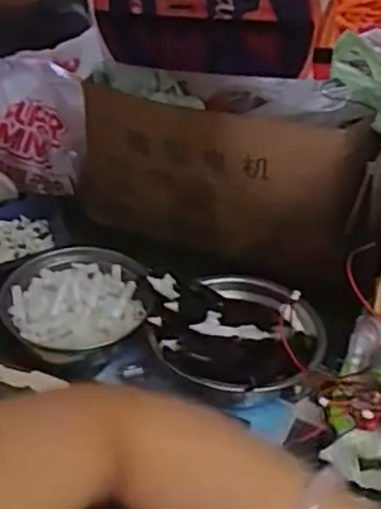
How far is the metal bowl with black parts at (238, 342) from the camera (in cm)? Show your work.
Edge pixels: (148, 334), (326, 334)
Real size ≈ 16.3 cm
Size in the image = 326 - 148 = 178 px
Focal length ≈ 700 px
Distance = focal length × real size / size in the image = 700 × 16.3 / 178 = 64.1 cm
